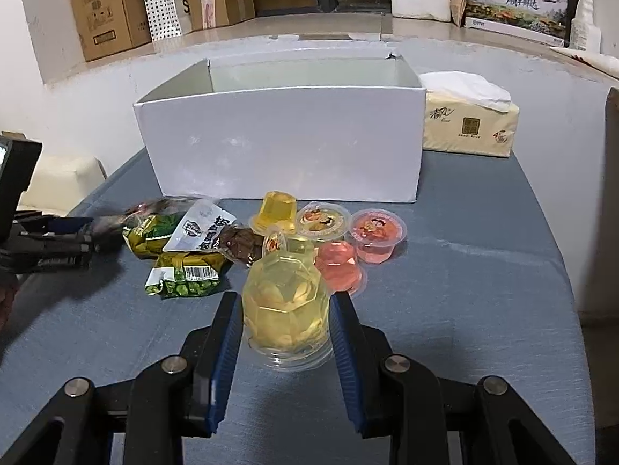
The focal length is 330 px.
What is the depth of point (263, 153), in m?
0.312
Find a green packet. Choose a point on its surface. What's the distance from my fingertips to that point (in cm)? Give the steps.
Where the fingertips would meet: pixel (285, 308), depth ≈ 12.9 cm
Green packet: pixel (176, 273), depth ≈ 24.8 cm
Forward = object depth - fingertip depth = 24.8 - 12.9 = 11.9 cm
Right of the fingertips ≈ -8.4 cm
Down from the fingertips ≈ 0.8 cm
Distance = √(forward² + right² + down²) = √(11.9² + (-8.4)² + 0.8²) = 14.6 cm
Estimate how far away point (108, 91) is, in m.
0.687
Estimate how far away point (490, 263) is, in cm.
24.3
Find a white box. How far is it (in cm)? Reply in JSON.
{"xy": [304, 123], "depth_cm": 28.5}
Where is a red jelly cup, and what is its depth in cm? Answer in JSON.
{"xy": [376, 232], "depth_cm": 24.9}
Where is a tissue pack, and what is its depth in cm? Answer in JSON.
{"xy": [459, 125], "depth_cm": 36.2}
